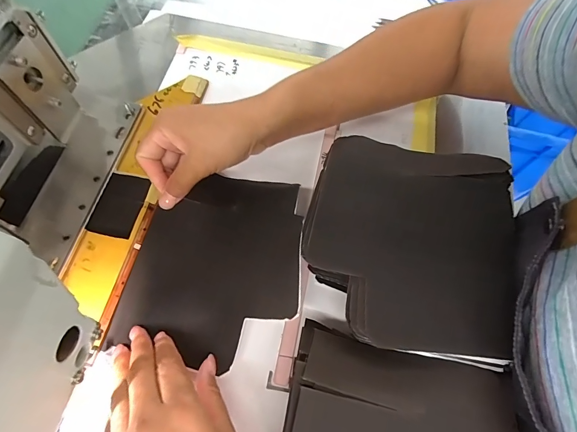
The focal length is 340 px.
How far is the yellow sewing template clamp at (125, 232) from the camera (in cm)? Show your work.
Endpoints: (206, 79), (91, 363)
Real size ~ 29.8 cm
Size in the image = sqrt((206 - 91)**2 + (363 - 79)**2) = 306 px
Depth = focal length * real size / size in the image = 340 * 29.8 / 306 = 33.1 cm
